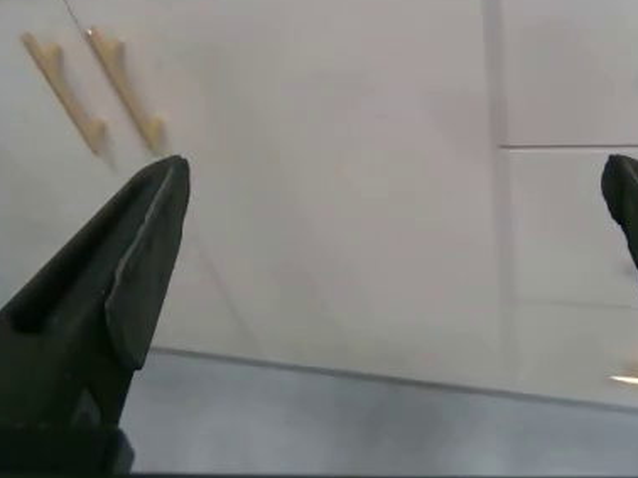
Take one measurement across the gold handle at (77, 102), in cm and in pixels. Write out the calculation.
Actual size ≈ 11.9 cm
Edge pixels: (41, 46), (102, 142)
Size in pixels = √((102 − 41)² + (142 − 46)²) = 114 px
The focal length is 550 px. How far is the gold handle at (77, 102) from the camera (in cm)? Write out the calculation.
Distance = focal length × actual size ÷ size in pixels = 550 × 11.9 ÷ 114 = 57.4 cm
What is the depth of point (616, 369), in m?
0.672
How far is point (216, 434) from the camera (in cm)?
91.0
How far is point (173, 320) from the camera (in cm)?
84.8
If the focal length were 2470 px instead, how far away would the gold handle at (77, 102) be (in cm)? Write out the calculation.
Distance = focal length × actual size ÷ size in pixels = 2470 × 11.9 ÷ 114 = 257.8 cm
